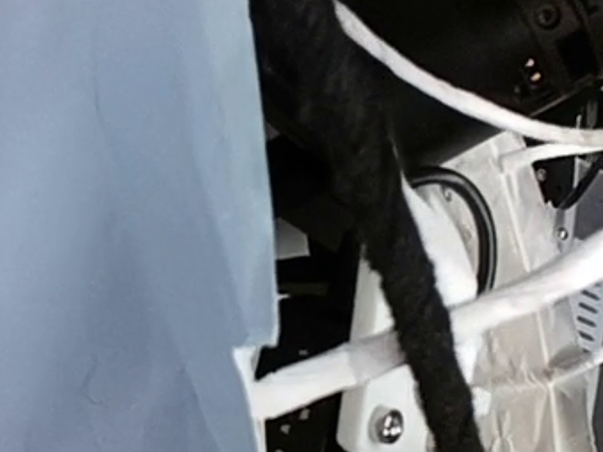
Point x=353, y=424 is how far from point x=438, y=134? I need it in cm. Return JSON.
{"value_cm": 7.1}
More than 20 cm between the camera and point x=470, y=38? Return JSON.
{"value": false}
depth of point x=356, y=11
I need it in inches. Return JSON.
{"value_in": 5.3}
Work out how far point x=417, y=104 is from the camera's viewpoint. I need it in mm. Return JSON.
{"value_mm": 136}
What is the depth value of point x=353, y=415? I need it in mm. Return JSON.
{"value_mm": 107}
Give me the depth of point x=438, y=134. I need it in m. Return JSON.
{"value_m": 0.141}
